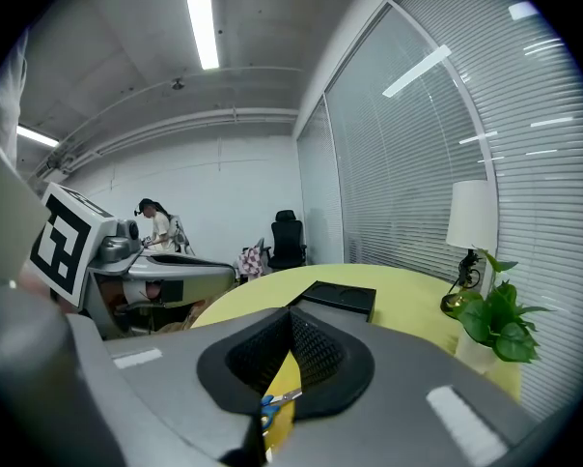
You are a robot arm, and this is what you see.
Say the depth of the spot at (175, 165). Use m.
2.059 metres.

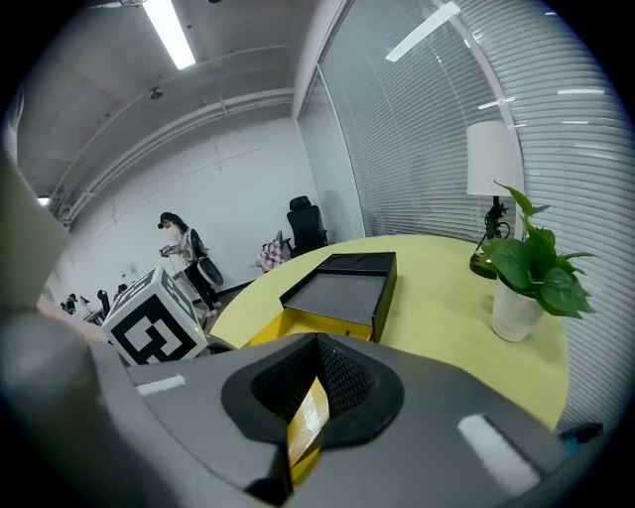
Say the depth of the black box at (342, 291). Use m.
0.310 metres.

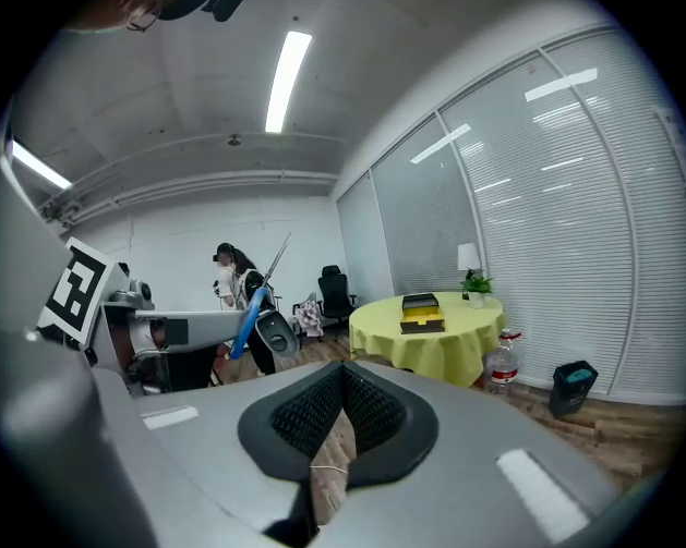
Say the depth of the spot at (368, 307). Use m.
1.316 metres.

